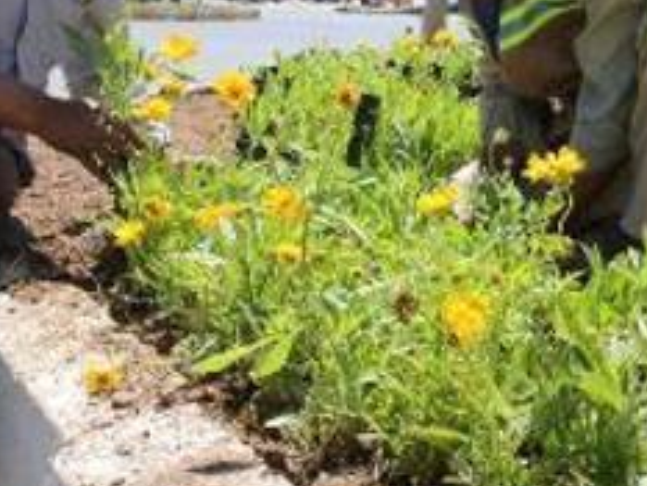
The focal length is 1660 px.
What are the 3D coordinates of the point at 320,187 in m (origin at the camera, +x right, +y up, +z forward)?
(0.00, 0.11, 3.23)

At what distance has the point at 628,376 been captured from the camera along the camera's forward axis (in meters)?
2.12

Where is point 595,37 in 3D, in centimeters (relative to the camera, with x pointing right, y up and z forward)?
(60, 45, 359)

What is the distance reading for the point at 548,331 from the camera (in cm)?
240

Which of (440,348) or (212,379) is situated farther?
(212,379)

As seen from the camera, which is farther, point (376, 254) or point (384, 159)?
point (384, 159)

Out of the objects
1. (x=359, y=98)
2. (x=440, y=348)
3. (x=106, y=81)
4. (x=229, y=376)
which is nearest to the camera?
(x=440, y=348)

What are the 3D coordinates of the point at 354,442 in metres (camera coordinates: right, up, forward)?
(0.05, -0.30, 2.48)

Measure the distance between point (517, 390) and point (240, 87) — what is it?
153cm

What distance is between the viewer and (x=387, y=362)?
7.85ft

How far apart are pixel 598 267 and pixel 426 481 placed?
1.40 feet

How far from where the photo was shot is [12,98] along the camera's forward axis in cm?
351

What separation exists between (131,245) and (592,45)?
1.11 meters

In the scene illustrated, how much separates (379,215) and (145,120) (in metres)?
0.85

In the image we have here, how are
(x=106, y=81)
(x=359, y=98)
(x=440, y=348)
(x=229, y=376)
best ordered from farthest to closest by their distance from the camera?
(x=359, y=98), (x=106, y=81), (x=229, y=376), (x=440, y=348)

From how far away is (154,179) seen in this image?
332 cm

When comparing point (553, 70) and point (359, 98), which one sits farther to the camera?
point (359, 98)

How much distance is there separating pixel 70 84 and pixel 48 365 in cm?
131

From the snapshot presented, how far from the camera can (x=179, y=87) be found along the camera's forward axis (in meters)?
3.87

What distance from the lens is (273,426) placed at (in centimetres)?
256

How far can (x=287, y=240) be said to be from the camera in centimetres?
285

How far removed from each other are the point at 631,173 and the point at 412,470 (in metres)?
1.42

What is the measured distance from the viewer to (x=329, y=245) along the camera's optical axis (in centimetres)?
288
